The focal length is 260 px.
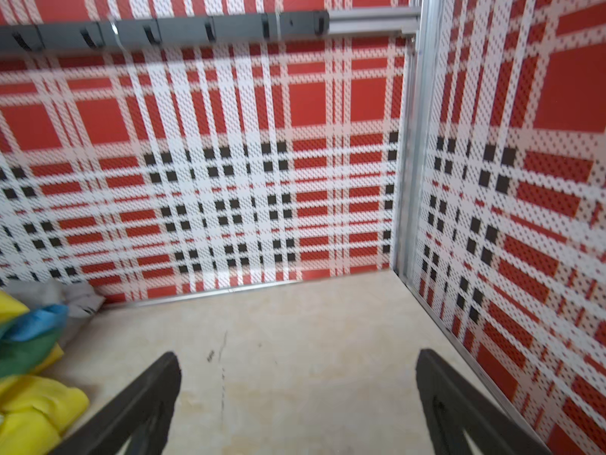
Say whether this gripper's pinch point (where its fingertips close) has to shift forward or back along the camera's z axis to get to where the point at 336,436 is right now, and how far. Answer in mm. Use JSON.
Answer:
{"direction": "forward", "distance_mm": 204}

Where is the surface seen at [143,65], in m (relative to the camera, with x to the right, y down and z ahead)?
(-0.263, -0.251, 0.412)

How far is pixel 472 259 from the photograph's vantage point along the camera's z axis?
40.7cm

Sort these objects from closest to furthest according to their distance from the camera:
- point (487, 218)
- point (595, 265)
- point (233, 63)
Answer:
point (595, 265), point (487, 218), point (233, 63)

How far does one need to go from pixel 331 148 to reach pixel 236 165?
192 mm

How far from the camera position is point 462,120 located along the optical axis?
39.3 cm

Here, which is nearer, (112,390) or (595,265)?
(595,265)

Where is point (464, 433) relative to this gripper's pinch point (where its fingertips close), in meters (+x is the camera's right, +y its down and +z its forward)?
(0.050, 0.009, -0.018)

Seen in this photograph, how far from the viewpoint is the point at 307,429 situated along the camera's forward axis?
309 millimetres

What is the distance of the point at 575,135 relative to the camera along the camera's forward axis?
25.2cm

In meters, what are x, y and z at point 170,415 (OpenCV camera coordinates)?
(-0.048, 0.064, 0.094)

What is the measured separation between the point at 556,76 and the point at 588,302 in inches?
8.56

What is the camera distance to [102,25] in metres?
0.355

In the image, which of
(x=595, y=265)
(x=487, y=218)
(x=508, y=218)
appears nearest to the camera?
(x=595, y=265)

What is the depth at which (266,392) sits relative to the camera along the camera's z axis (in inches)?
13.82

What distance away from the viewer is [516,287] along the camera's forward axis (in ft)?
1.099

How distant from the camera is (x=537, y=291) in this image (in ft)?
1.012

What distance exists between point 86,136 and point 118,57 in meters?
0.142

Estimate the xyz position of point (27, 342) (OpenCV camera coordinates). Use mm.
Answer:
(-363, 141, 335)

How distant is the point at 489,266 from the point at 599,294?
0.129 m

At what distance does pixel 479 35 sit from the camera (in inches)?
13.59

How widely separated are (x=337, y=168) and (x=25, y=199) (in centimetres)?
59.9

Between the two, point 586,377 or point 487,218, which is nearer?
point 586,377

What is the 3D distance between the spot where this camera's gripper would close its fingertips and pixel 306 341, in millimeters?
351

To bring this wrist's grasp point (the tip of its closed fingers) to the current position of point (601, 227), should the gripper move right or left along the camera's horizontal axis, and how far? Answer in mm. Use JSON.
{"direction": "right", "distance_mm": 282}

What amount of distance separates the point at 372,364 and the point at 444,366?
13.14 inches

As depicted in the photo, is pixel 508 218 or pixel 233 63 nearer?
pixel 508 218
